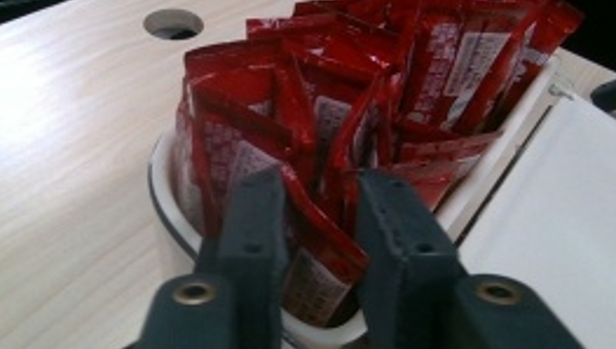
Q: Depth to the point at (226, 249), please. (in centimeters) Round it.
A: 7 centimeters
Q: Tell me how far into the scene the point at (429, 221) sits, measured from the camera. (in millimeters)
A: 84 millimeters
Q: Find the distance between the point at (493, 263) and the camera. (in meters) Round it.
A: 0.14 meters
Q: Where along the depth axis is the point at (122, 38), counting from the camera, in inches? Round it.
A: 16 inches
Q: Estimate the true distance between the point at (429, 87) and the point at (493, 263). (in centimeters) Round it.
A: 6 centimeters
